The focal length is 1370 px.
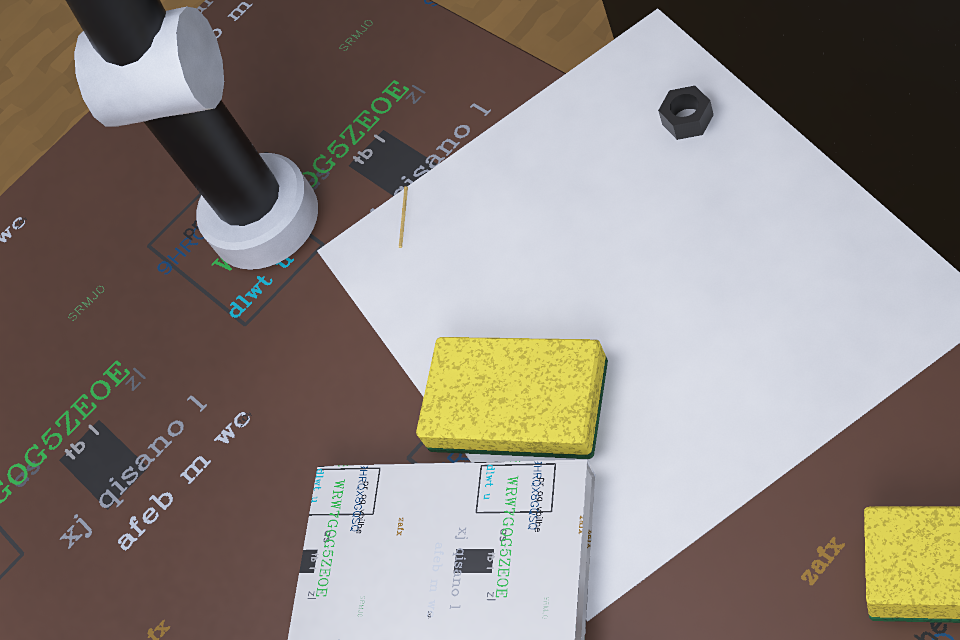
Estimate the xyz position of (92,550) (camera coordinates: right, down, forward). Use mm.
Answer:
(-266, 158, 941)

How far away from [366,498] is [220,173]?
0.254 m

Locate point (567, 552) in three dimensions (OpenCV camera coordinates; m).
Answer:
(0.052, 0.138, 0.814)

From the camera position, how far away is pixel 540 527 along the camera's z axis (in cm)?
82.7

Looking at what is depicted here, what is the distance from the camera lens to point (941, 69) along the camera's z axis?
1.252 metres

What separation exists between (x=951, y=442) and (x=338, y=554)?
0.377 meters

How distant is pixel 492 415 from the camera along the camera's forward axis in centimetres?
87.2

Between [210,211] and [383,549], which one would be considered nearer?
[383,549]

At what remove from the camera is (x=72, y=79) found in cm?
229.5

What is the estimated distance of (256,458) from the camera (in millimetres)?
941

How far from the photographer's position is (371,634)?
0.823m

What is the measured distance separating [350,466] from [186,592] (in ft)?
0.459

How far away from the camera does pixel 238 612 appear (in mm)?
885

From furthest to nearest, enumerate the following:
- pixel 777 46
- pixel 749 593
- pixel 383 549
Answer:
pixel 777 46 > pixel 383 549 > pixel 749 593

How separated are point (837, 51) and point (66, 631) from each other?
90.0 centimetres

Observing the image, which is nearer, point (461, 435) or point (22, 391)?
point (461, 435)

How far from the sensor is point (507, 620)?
80.3cm
